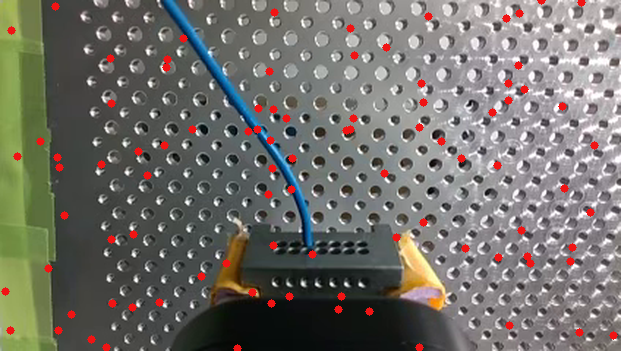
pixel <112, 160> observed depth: 31cm.
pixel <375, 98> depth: 29cm.
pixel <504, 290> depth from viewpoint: 33cm.
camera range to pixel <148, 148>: 30cm.
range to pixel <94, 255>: 32cm.
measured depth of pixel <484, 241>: 32cm.
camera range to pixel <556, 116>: 30cm.
